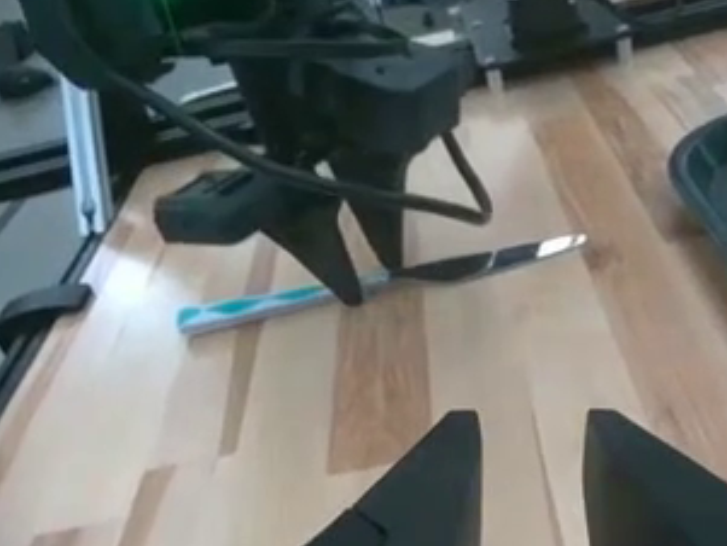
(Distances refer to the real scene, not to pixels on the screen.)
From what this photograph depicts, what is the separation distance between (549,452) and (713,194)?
0.193 meters

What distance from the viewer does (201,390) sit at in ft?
1.323

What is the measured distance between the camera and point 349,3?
1.217 ft

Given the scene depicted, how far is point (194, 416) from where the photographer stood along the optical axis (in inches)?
15.27

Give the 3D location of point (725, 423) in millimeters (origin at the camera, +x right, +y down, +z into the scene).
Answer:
(140, 58, 287)

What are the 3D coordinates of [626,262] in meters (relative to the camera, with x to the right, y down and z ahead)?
(0.136, -0.006, 0.392)

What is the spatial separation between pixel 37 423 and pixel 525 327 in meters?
0.254

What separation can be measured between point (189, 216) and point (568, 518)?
0.671 ft

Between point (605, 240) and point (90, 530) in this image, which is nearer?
point (90, 530)

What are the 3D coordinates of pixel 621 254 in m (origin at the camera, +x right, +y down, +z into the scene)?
(0.136, -0.010, 0.398)

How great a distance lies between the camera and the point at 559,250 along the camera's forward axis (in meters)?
0.418

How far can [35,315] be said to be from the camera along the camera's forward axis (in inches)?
20.12

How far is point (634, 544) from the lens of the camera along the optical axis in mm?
80

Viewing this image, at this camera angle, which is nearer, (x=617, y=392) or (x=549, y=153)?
(x=617, y=392)

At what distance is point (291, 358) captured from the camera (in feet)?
1.330

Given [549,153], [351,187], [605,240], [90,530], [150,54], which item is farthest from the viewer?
[549,153]

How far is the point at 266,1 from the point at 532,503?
23.4 cm

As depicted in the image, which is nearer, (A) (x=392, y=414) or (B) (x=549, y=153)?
(A) (x=392, y=414)

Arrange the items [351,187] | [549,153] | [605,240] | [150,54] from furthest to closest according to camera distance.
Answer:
[549,153], [605,240], [351,187], [150,54]

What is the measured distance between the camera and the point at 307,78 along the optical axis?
1.144ft

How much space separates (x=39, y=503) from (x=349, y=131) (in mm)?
217

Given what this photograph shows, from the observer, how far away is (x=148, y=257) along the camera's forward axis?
0.549 m

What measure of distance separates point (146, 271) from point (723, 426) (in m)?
0.377
